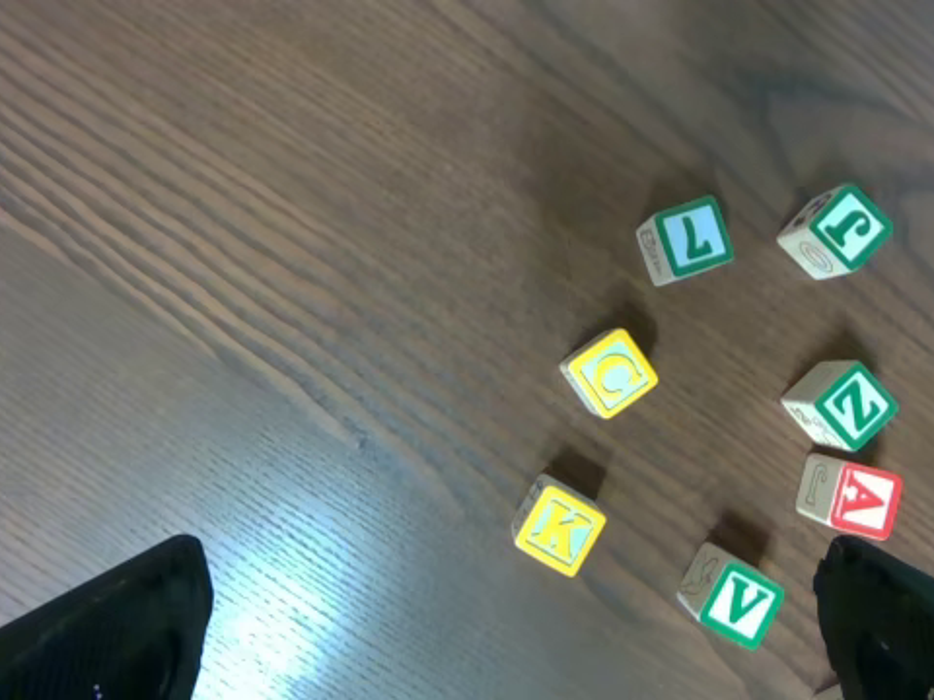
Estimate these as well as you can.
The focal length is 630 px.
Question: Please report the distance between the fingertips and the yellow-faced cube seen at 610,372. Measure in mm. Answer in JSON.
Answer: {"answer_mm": 187}

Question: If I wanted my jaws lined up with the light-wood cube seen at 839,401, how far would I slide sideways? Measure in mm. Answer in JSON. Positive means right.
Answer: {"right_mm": 148}

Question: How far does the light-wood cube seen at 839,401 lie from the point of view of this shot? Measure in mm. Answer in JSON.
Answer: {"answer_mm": 281}

